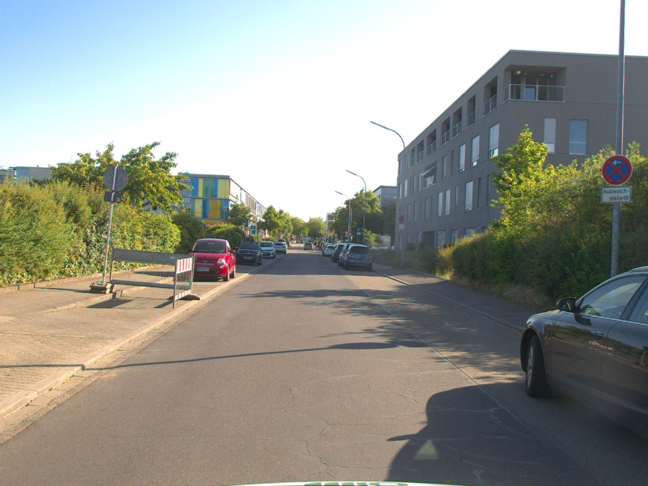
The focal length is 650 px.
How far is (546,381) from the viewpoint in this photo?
683 centimetres

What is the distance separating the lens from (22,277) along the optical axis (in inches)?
602

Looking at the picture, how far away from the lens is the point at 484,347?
10.4 meters

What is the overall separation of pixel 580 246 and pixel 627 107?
37.6 metres

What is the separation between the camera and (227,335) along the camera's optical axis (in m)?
10.8

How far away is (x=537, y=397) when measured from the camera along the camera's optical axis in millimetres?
6978

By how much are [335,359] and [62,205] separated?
38.3ft

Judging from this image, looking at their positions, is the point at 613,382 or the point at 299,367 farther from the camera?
the point at 299,367

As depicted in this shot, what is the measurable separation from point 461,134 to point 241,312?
51127mm

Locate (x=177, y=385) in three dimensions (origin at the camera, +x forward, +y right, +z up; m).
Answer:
(6.87, -1.54, -1.43)

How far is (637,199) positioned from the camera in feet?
48.3

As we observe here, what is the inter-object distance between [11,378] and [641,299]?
6114 mm

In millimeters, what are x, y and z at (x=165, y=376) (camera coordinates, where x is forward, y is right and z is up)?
(7469, -1813, -1446)

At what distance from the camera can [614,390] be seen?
17.8ft

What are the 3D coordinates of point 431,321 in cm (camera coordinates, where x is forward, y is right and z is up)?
(1376, 226, -158)

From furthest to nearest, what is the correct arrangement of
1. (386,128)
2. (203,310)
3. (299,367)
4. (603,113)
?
(603,113)
(386,128)
(203,310)
(299,367)

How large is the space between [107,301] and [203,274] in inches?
336

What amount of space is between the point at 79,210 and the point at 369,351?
12.3 metres

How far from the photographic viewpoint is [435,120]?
7410 centimetres

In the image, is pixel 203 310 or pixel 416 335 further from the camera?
pixel 203 310

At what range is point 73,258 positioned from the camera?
18.6 meters

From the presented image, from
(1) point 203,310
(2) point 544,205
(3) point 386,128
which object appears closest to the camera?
(1) point 203,310
